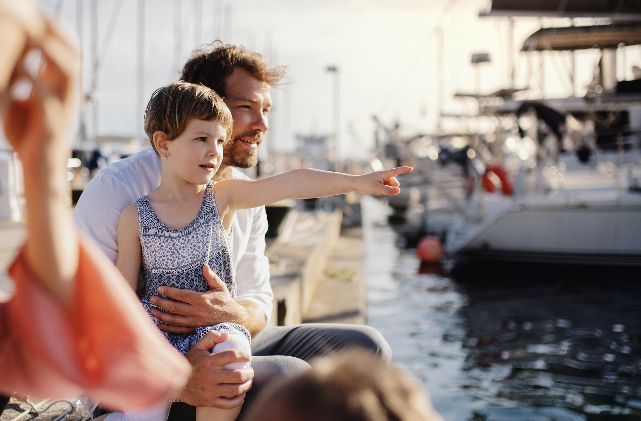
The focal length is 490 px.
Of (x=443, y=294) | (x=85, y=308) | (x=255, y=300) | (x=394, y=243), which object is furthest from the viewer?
(x=394, y=243)

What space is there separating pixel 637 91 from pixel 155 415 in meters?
13.7

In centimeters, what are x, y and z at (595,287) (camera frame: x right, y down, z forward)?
(497, 139, 885)

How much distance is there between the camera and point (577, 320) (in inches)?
273

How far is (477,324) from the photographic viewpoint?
6832 millimetres

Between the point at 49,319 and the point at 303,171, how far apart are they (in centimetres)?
137

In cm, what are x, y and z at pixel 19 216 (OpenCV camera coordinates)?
(-615, 12, 1002)

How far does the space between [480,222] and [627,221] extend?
3.00 metres

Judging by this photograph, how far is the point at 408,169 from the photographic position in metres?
1.94

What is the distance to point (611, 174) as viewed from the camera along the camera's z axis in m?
11.1

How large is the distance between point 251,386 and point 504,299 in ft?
24.4

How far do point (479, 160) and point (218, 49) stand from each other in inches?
518

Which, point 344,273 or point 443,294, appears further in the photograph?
point 443,294

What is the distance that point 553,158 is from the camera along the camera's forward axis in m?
11.6

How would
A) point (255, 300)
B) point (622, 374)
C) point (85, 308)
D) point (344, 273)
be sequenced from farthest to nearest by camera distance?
point (344, 273) > point (622, 374) > point (255, 300) > point (85, 308)

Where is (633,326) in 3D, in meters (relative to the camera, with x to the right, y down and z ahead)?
(4.23, 1.57, 6.62)

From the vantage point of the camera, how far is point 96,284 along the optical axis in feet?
2.64

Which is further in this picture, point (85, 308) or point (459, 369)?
point (459, 369)

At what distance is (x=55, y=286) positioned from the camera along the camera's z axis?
78cm

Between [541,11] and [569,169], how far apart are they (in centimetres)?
487

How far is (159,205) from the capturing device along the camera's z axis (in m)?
1.87

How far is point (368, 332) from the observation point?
2094mm

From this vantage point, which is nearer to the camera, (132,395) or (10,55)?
(10,55)
